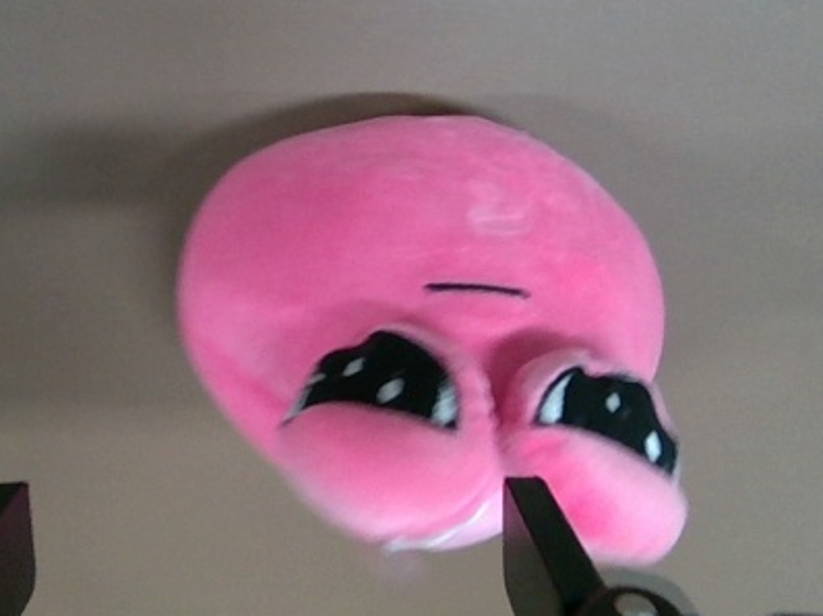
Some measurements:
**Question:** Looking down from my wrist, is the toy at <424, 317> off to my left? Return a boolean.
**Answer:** false

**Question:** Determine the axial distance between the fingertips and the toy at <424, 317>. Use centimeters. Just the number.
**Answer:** 8.1

